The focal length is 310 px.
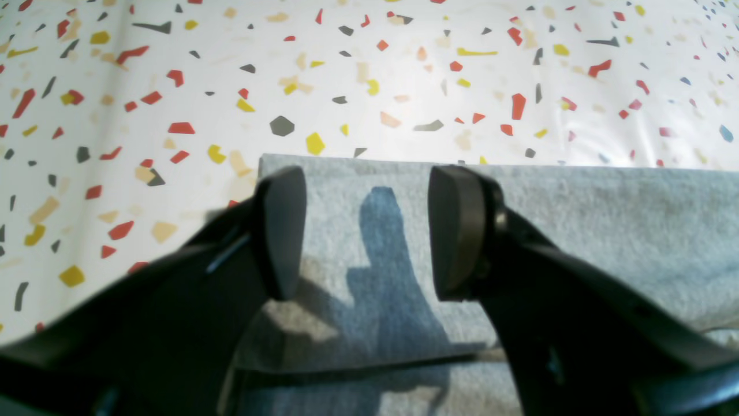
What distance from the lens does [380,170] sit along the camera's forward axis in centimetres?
17.6

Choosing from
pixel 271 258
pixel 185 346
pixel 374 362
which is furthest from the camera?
pixel 374 362

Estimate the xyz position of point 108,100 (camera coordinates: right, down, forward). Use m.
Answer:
(-0.158, -0.066, 0.184)

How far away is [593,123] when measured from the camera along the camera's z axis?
198 mm

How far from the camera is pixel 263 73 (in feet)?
0.644

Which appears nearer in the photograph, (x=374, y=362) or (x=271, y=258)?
(x=271, y=258)

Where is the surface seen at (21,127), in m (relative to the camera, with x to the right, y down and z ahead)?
(-0.203, -0.048, 0.175)

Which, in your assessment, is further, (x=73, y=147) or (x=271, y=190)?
(x=73, y=147)

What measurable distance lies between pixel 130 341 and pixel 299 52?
0.197 metres

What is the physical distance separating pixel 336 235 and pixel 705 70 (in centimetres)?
28.5

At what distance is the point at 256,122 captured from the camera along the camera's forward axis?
0.186 meters

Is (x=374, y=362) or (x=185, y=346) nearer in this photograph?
(x=185, y=346)

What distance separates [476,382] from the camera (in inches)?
5.68

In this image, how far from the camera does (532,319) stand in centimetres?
7.1

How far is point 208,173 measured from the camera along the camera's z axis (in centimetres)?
17.4

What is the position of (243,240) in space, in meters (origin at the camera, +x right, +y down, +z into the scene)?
(-0.033, 0.007, 0.079)

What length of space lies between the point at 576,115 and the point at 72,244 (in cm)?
29.7

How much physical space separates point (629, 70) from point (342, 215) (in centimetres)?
22.2

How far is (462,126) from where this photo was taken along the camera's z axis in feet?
0.631

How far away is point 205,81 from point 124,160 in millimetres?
65

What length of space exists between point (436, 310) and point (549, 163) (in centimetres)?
11.3

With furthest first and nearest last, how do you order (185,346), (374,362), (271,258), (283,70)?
1. (283,70)
2. (374,362)
3. (271,258)
4. (185,346)

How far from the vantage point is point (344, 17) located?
21.4 cm
